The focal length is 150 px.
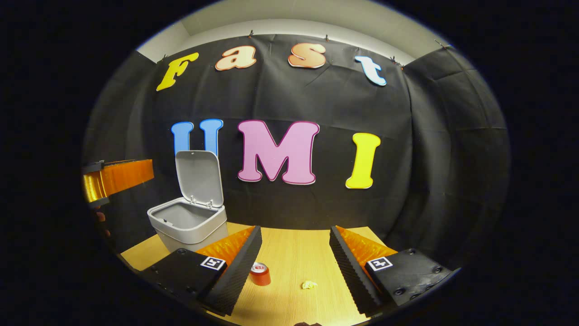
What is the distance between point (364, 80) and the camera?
0.660 meters

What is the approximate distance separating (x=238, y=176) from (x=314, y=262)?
1.842 ft

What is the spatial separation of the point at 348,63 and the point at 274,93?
567 mm

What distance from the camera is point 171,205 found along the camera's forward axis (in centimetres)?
35.6

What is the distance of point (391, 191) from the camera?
74.9cm

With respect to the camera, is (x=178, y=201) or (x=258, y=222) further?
(x=258, y=222)

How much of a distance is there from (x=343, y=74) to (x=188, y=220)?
1.106m

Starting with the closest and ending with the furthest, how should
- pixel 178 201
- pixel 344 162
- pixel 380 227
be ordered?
1. pixel 178 201
2. pixel 344 162
3. pixel 380 227

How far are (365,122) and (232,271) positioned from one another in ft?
2.735

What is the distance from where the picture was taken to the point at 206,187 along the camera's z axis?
384mm

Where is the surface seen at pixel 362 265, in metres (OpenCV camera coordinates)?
(0.047, 0.073, 0.065)

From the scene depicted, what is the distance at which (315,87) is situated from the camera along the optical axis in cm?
63.6

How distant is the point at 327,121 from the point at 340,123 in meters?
0.071

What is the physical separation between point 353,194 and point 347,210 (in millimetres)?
111

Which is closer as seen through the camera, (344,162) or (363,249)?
(363,249)

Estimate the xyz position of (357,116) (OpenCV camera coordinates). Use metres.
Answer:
(0.348, -0.305, 0.670)

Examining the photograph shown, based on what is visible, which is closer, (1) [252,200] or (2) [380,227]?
(1) [252,200]

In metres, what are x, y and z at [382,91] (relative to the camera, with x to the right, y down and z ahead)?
(0.589, -0.552, 0.679)

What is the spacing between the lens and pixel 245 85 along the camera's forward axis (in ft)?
1.959

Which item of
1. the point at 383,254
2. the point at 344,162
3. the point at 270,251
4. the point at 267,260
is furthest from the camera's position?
the point at 344,162

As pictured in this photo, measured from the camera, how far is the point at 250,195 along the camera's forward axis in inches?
27.08

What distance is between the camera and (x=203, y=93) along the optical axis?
22.21 inches

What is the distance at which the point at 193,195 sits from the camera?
1.321 ft
